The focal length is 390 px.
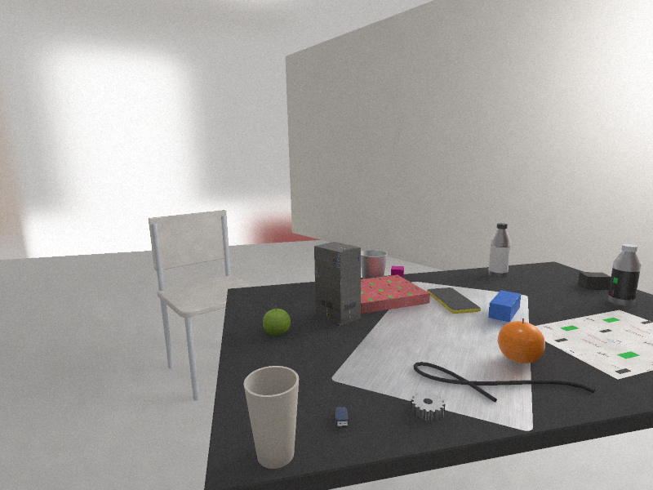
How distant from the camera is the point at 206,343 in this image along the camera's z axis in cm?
245.5

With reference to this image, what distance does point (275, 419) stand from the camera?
1.503ft

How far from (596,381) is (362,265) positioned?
0.63 metres

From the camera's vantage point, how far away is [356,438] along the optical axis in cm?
52.9

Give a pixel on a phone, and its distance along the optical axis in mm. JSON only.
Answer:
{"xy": [453, 300], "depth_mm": 993}

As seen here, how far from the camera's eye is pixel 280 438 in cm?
46.9

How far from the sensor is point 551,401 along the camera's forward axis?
1.971 feet

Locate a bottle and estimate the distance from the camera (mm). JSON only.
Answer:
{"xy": [624, 277], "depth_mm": 952}

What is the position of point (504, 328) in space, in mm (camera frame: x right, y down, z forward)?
(328, 154, 715)

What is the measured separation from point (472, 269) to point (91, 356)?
2.23 metres

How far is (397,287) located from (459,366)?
36.1 cm

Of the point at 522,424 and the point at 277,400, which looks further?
the point at 522,424

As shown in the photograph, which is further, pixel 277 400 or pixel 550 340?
pixel 550 340

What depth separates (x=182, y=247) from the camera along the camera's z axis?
210.9cm

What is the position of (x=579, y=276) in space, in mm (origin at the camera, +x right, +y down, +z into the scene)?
(728, 90, 1113)

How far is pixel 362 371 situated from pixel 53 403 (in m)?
1.90

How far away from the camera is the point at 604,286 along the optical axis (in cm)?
107.3

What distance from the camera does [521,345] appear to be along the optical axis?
26.71 inches
